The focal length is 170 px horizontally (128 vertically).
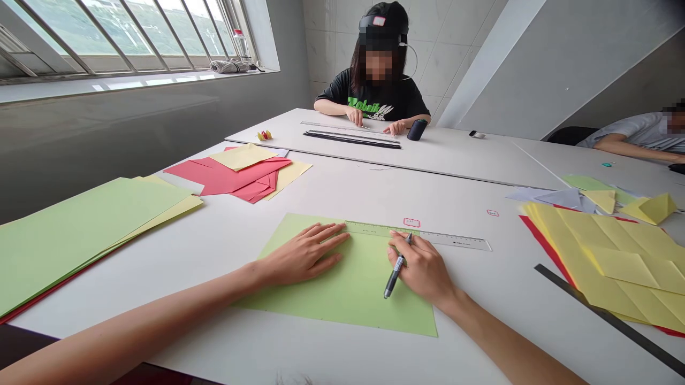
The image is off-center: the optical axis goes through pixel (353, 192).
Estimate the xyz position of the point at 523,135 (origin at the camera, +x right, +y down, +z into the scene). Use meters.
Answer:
(0.902, -0.402, 0.896)

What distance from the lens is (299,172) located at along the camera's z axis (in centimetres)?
50.3

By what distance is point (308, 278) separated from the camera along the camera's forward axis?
0.843 feet

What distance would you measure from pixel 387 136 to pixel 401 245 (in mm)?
635

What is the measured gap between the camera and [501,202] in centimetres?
48.6

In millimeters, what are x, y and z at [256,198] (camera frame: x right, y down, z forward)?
(-232, 20, 404)

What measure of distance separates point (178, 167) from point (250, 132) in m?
0.30

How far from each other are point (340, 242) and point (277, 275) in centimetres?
11.5

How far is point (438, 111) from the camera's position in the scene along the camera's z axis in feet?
5.15

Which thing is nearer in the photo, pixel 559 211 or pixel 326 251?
pixel 326 251

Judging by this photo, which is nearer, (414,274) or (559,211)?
(414,274)

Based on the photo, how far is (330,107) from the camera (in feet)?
2.92

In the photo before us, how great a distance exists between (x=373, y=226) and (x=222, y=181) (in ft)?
1.36

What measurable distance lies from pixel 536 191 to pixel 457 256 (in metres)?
0.47

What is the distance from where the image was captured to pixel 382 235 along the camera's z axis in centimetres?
35.2

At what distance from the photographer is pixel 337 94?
873mm

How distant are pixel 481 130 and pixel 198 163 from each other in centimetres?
124.9

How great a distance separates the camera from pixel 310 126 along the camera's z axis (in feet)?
2.49

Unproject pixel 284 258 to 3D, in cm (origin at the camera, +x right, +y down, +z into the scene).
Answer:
(-10.5, 13.5, 25.8)

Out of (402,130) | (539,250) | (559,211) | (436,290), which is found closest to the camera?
(436,290)

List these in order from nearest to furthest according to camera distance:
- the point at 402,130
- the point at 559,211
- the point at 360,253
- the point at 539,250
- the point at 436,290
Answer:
the point at 436,290, the point at 360,253, the point at 539,250, the point at 559,211, the point at 402,130

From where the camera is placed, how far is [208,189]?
1.365 ft

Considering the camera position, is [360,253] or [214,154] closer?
[360,253]
